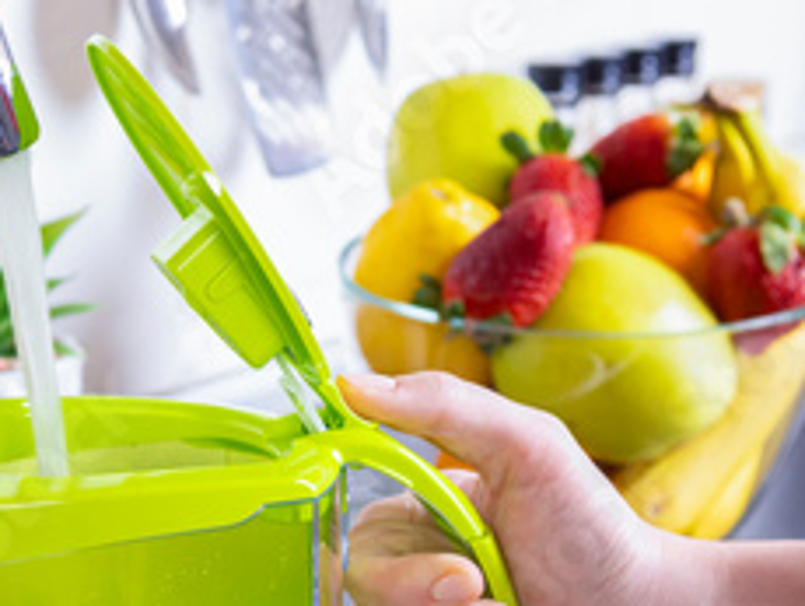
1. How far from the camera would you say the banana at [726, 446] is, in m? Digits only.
1.140
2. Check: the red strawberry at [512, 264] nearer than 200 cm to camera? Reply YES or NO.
YES.
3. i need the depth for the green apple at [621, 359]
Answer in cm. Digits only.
109.9
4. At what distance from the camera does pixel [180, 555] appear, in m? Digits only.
0.763
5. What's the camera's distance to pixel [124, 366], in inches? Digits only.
51.8
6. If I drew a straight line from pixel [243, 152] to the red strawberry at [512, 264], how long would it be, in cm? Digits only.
26.8
